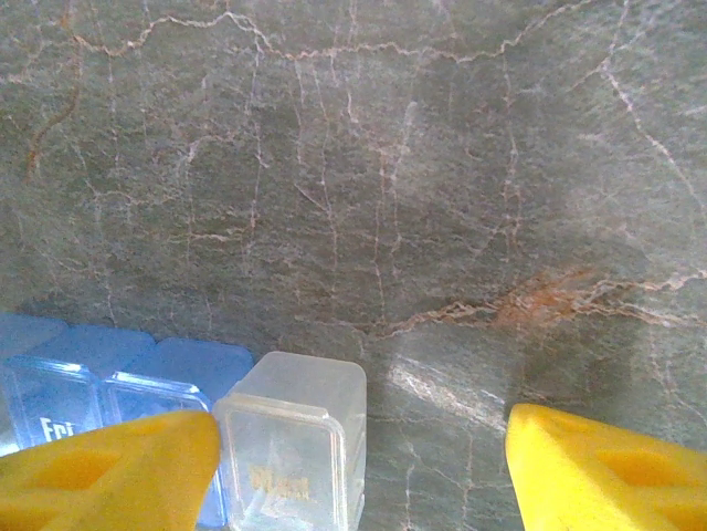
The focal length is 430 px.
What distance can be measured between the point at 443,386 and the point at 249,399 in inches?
1.70

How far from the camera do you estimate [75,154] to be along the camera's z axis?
0.340 ft

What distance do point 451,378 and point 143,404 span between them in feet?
0.240

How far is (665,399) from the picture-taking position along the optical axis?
0.284 ft

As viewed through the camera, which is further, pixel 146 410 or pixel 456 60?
pixel 146 410

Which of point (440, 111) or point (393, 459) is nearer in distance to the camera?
point (440, 111)

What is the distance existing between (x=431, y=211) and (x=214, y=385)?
0.205 feet

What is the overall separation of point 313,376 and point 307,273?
0.023m

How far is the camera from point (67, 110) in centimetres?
10.0

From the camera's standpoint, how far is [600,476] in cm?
6.3

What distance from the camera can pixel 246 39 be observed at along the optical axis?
0.277 feet

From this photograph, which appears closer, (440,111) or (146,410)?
(440,111)

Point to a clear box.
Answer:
(296, 437)

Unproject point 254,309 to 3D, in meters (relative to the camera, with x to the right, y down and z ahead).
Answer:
(-0.025, 0.011, 0.105)

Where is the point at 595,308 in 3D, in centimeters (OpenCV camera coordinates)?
(4.7, 0.9, 8.4)

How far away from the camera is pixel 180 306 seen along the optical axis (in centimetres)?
11.1

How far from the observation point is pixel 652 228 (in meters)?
0.077

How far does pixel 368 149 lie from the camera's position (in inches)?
3.37
